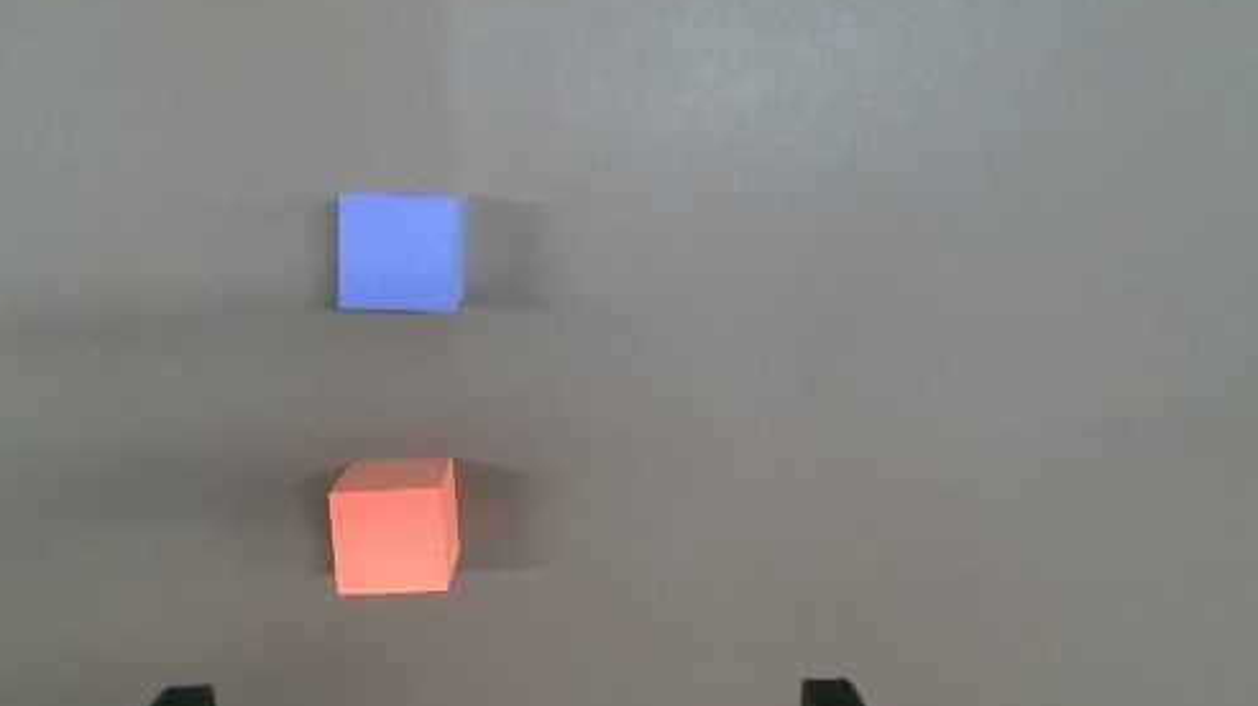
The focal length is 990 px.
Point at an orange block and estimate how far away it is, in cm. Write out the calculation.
Location: (397, 541)
Endpoints: (391, 462), (397, 593)
Apparent size = √((397 - 391)² + (593 - 462)²) = 131 px
True size ≈ 7.3 cm
Distance from the camera = focal length · true size / apparent size = 990 · 7.3 / 131 = 55.2 cm
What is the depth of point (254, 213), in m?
0.568
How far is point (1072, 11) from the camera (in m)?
0.548
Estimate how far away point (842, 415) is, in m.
0.591
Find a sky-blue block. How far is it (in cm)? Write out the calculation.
Location: (397, 239)
Endpoints: (338, 251), (464, 251)
Apparent size = 464 - 338 = 126 px
True size ≈ 6.5 cm
Distance from the camera = focal length · true size / apparent size = 990 · 6.5 / 126 = 51.1 cm
